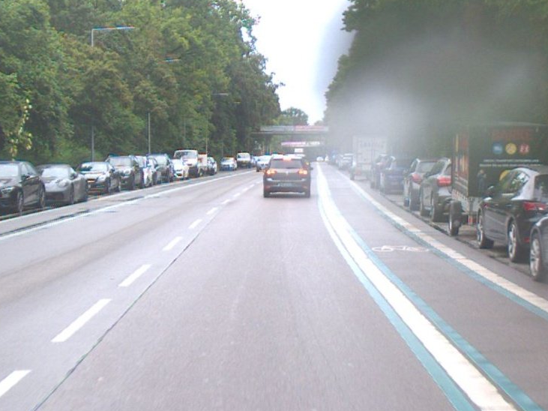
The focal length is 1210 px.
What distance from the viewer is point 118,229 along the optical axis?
26.1 m

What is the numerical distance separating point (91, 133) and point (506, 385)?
190 ft

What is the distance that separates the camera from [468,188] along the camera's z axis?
24.2 m

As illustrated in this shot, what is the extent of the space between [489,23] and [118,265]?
1192 inches

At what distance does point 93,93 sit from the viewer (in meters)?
63.5

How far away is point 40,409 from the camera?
7.62m

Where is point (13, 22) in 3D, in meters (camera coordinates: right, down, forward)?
(-10.03, -6.69, 46.69)

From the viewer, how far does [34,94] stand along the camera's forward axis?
46.9 meters

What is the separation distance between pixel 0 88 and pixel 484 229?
26.7 m

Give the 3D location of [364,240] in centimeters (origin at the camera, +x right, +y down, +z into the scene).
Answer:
(171, 62, 2267)

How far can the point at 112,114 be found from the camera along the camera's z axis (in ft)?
240

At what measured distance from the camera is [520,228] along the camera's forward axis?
18609mm

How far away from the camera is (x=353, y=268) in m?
17.1

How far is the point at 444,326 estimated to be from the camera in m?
11.3

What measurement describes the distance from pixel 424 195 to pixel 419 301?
851 inches

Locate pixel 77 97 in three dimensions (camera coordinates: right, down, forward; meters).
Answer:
(-10.32, -5.43, 63.84)
